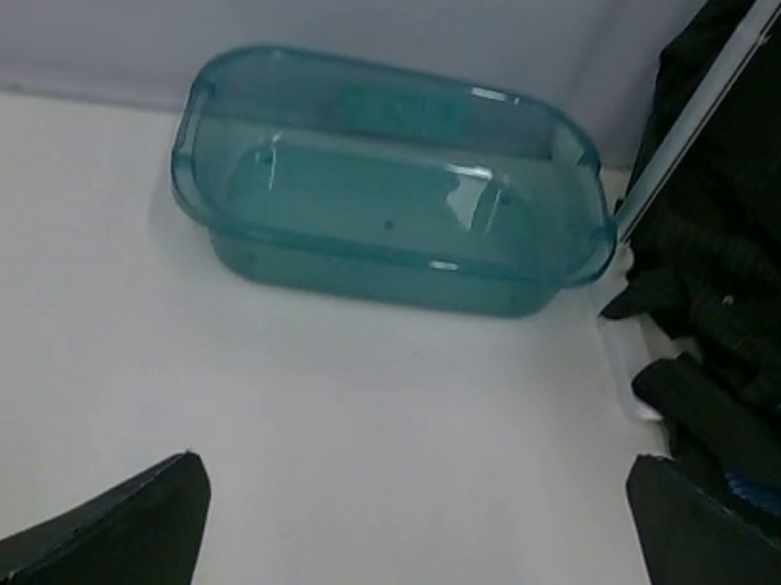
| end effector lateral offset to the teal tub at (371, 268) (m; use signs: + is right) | -0.046 |
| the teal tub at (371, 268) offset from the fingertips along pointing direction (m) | 0.357 |
